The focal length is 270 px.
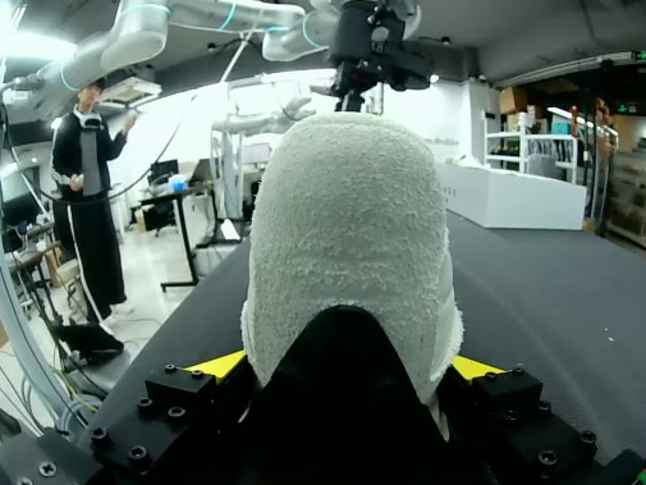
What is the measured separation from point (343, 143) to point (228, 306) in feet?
0.584

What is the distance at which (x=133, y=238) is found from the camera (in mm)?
3812

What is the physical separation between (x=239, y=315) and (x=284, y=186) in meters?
0.147

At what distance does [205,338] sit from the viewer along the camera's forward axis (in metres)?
0.170

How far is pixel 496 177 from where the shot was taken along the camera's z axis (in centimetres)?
37.7

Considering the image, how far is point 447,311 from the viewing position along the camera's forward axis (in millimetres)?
84

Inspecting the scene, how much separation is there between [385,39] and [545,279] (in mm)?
293

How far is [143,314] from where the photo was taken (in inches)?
62.93

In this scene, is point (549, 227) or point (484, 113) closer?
point (549, 227)

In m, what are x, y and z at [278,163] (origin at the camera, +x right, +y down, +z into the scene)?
(-0.015, -0.026, 0.085)

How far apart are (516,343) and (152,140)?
600.2 centimetres

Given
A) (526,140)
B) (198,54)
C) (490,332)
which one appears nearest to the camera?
(490,332)

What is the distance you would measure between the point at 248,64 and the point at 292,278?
17.699ft

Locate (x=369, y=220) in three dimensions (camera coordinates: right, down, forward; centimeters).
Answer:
(1.3, -0.6, 7.6)

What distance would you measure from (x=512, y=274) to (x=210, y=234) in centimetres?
215.2

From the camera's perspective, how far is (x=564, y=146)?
2.189 metres

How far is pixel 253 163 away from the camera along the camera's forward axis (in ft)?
14.728

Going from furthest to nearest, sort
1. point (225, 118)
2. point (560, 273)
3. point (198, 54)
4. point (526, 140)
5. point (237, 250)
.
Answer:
point (198, 54) > point (526, 140) > point (225, 118) > point (237, 250) > point (560, 273)

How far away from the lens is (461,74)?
3.983 meters

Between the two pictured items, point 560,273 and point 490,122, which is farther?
point 490,122

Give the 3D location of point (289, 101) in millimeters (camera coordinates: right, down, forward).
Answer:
(-209, -830, 1442)

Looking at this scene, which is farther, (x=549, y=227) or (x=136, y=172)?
(x=136, y=172)

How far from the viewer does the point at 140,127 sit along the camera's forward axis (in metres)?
4.313
